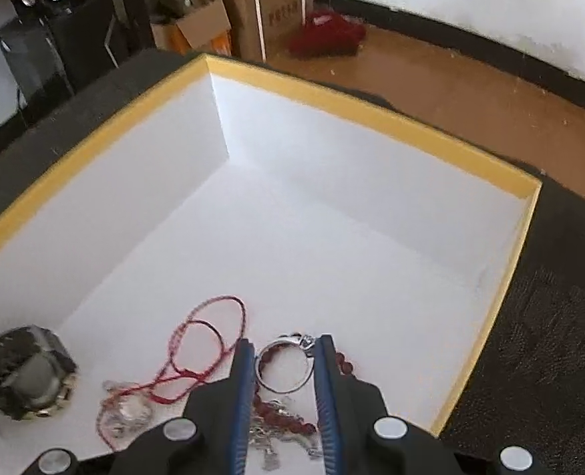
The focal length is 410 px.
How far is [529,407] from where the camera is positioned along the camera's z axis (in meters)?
0.219

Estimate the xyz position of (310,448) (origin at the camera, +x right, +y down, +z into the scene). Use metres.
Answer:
(0.011, 0.122, 0.216)

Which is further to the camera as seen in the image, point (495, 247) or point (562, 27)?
point (562, 27)

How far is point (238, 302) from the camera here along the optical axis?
0.901 feet

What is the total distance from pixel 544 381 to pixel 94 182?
330 millimetres

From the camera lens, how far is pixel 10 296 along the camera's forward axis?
217mm

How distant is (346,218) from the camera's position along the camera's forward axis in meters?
0.310

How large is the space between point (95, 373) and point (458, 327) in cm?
24.7

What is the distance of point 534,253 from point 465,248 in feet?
0.300

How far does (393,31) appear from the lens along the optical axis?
143.1 centimetres

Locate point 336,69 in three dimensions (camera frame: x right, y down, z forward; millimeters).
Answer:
(146, -558, 1272)

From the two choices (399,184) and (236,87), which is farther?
(236,87)

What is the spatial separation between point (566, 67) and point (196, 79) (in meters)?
1.393

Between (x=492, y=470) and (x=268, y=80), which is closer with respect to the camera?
(x=492, y=470)

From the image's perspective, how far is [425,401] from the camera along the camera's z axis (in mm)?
225

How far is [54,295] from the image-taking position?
0.251 metres

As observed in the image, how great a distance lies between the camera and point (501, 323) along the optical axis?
0.845ft

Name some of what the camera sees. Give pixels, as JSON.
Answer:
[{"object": "silver ring", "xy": [282, 364]}]
